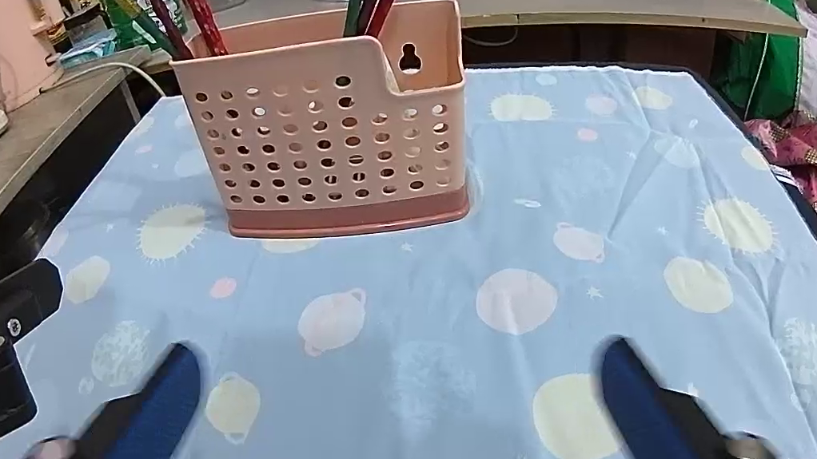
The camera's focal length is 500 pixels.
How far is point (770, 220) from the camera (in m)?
0.31
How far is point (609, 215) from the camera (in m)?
0.33
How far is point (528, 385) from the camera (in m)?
0.25
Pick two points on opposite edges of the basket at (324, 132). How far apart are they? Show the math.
Actual span ≈ 15.8 cm
Edge pixels: (313, 13), (336, 235)
Span in pixels = sqrt((336 - 313)^2 + (235 - 13)^2) = 223 px
